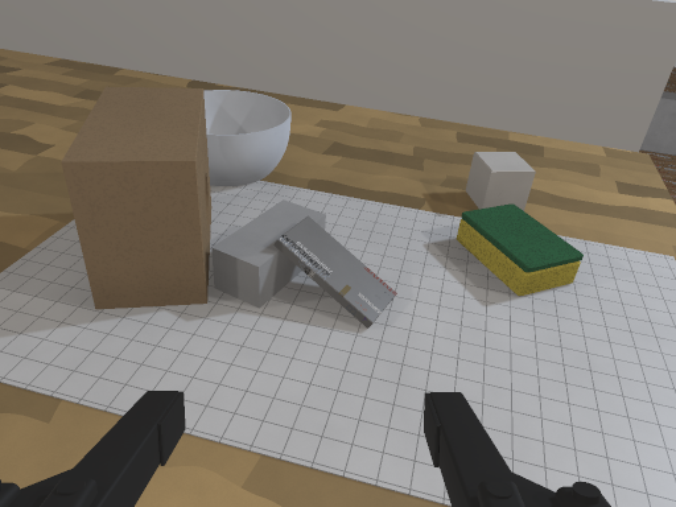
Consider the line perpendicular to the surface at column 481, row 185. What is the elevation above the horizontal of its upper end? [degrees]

Around 1°

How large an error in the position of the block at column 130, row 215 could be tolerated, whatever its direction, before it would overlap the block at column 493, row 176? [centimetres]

Around 26 cm

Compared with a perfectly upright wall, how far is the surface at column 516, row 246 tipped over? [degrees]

Around 89°

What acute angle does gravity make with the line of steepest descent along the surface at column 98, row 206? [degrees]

Around 0°

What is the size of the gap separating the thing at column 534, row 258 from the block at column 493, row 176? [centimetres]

Around 4 cm

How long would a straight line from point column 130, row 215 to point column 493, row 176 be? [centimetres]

Around 33 cm

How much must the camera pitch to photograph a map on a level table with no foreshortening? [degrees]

Around 56°

